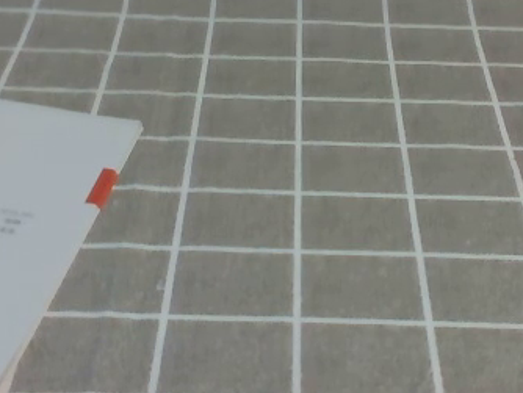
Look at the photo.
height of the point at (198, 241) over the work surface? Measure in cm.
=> 0.0 cm
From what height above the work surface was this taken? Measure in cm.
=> 23.6 cm
